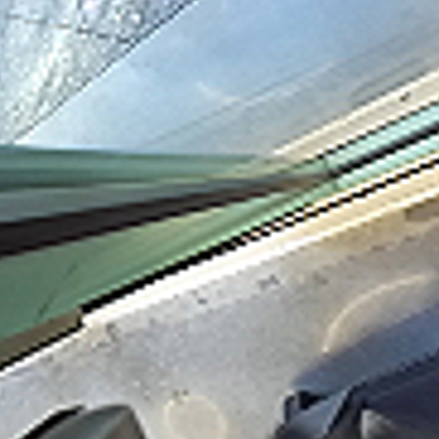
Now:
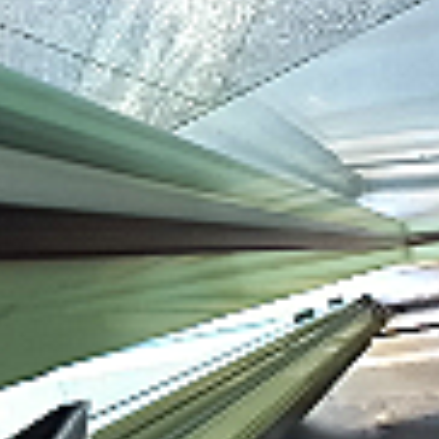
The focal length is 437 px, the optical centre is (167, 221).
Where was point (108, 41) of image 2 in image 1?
out of view
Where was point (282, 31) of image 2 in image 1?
out of view
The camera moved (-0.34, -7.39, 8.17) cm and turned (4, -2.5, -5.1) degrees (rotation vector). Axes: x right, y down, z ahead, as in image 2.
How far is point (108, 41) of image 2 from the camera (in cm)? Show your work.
Same point in image 1: out of view, so can't triangulate
Depth ≈ 116.0 cm
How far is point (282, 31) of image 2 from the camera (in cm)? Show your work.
Same point in image 1: out of view, so can't triangulate
Depth ≈ 100.2 cm
